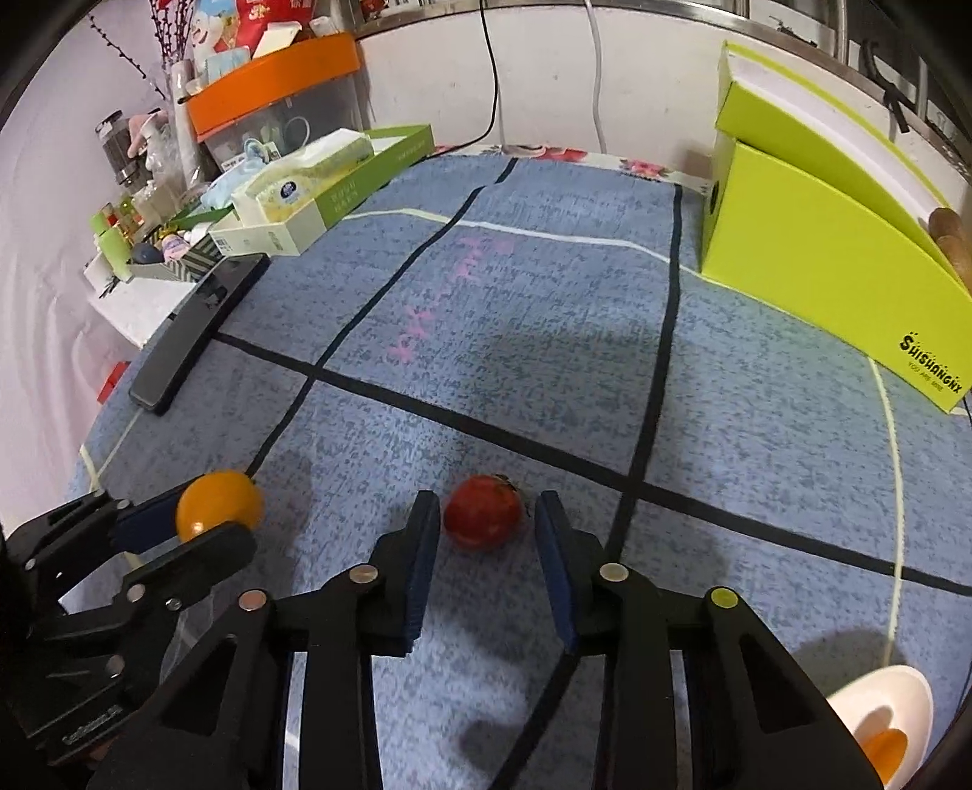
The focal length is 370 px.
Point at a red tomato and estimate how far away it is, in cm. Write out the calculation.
Location: (484, 511)
Endpoints: (452, 538), (514, 486)
Size in pixels = sqrt((514 - 452)^2 + (538 - 486)^2) = 81 px
True size: about 2.7 cm
Distance from the camera = focal length * true size / size in pixels = 370 * 2.7 / 81 = 12.3 cm
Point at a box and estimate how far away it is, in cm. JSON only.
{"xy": [291, 237], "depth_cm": 25.0}
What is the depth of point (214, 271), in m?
0.269
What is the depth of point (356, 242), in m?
0.256
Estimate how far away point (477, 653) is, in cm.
10.8
